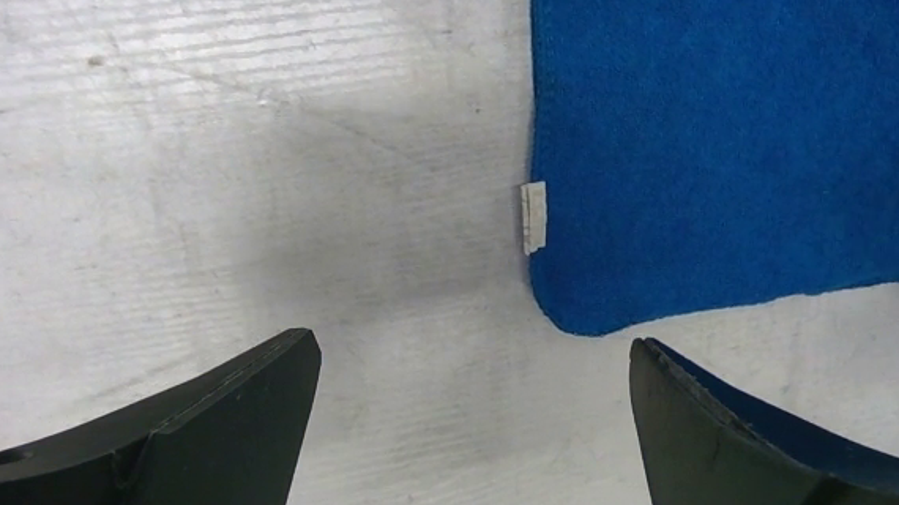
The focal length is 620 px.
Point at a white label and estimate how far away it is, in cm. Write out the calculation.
Location: (532, 193)
Opposite edges: (532, 184), (536, 250)
Span in pixels = sqrt((536 - 532)**2 + (250 - 184)**2) = 66 px
Actual span ~ 2.3 cm
Depth = focal length * actual span / span in pixels = 620 * 2.3 / 66 = 21.6 cm
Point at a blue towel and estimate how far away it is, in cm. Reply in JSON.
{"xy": [767, 70], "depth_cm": 22.8}
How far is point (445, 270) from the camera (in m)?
0.220
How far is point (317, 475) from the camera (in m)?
0.228
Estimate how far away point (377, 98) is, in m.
0.199
